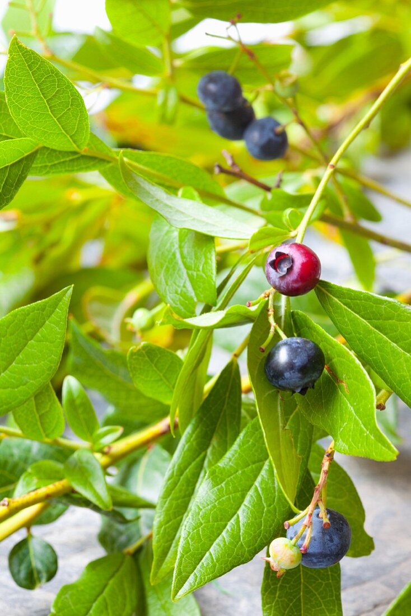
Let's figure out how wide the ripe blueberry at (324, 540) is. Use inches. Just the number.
0.5
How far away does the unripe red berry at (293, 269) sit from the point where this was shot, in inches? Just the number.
7.5
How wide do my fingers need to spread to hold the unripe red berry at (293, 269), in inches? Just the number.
0.4
